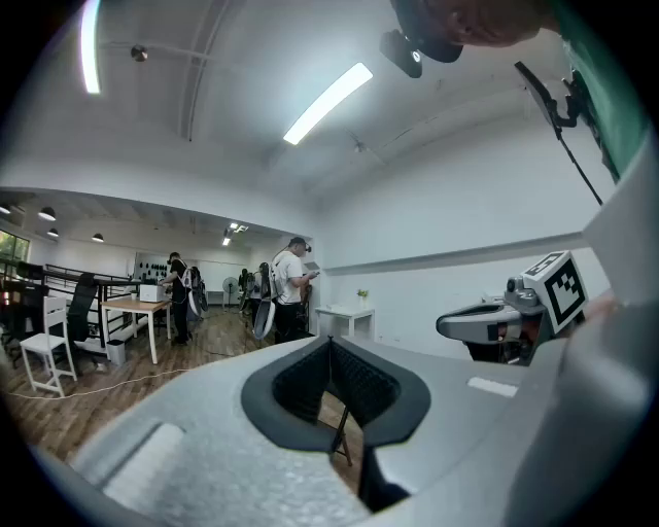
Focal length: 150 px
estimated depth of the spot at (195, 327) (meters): 3.11
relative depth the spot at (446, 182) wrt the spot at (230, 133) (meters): -0.37
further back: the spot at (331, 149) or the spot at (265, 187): spot at (265, 187)
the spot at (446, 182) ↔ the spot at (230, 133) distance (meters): 3.57
